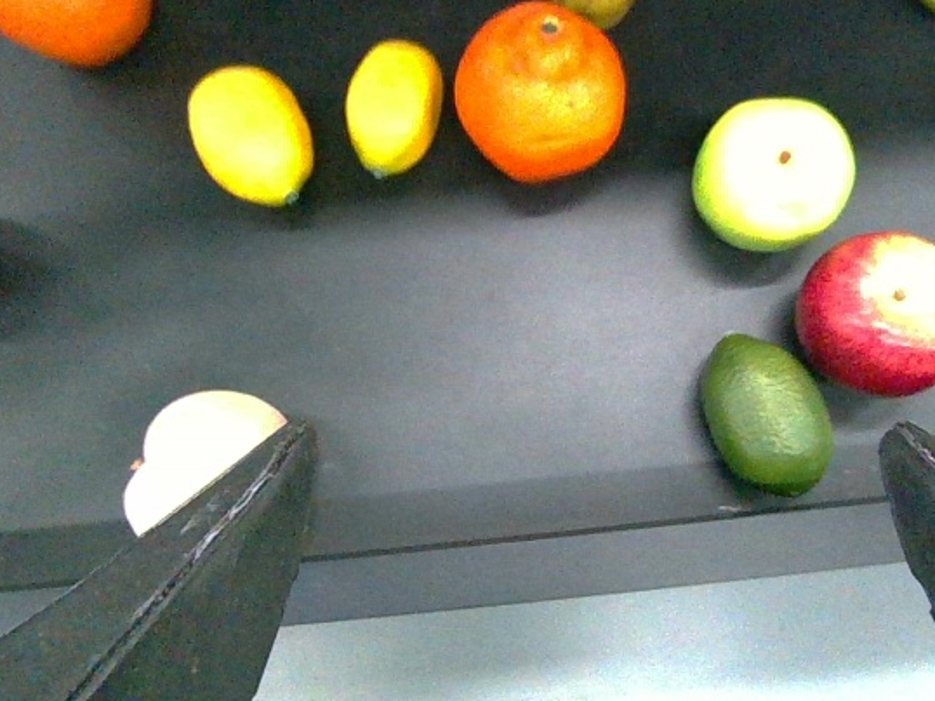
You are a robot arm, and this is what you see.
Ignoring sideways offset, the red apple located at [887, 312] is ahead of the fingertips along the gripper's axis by 8 inches.
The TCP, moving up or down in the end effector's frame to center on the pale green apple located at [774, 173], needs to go 2 inches down.
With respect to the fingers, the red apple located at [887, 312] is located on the right.
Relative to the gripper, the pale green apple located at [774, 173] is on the right.
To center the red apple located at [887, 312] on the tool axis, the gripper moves 6 inches right and 4 inches down.
